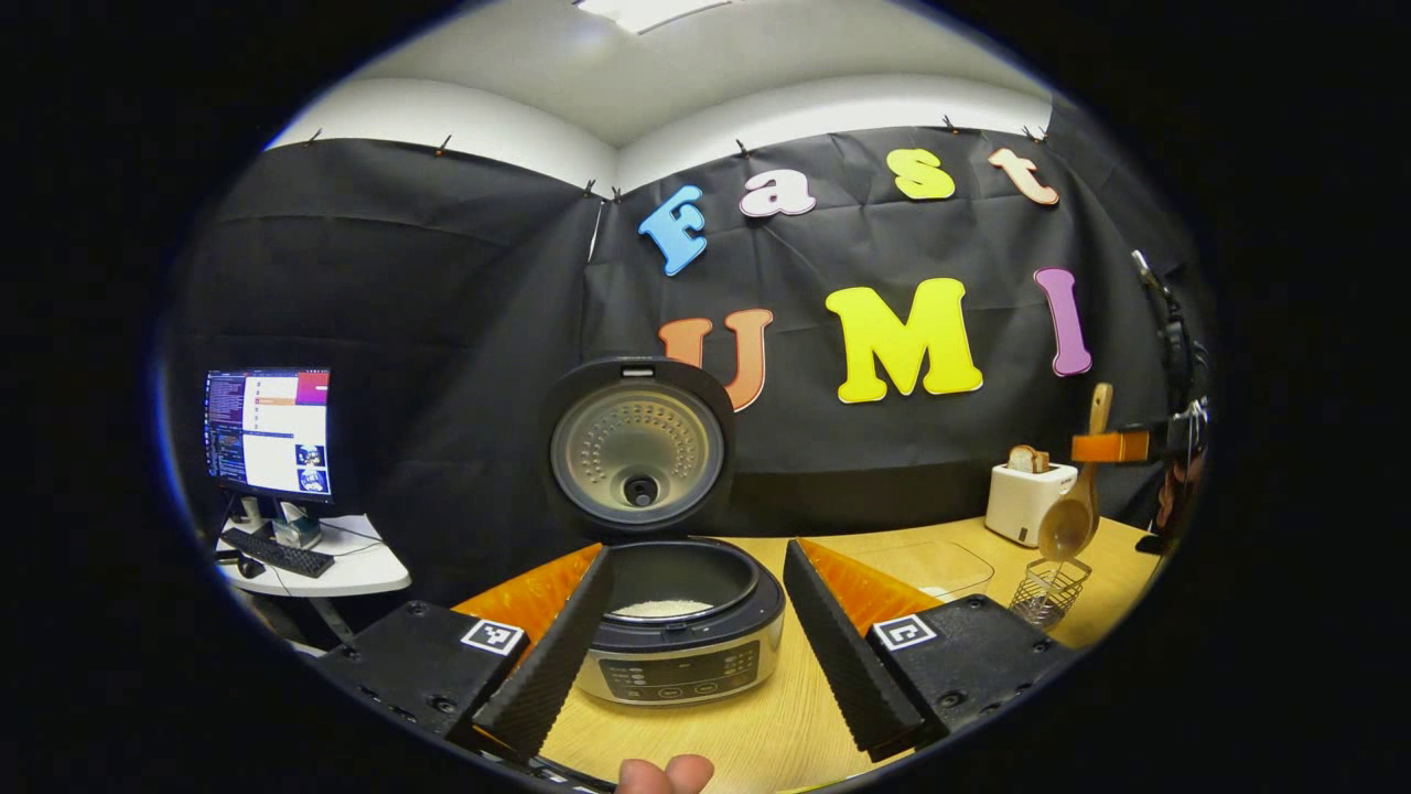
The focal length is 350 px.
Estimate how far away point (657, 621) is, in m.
0.205
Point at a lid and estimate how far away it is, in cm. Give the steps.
Position in the image: (639, 415)
Edges: (542, 449), (732, 449)
Apparent span = 732 - 542 = 190 px
Actual span ≈ 20.9 cm
Depth = focal length * actual span / apparent span = 350 * 20.9 / 190 = 38.5 cm
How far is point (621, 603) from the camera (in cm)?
32.6
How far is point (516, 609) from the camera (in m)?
0.080
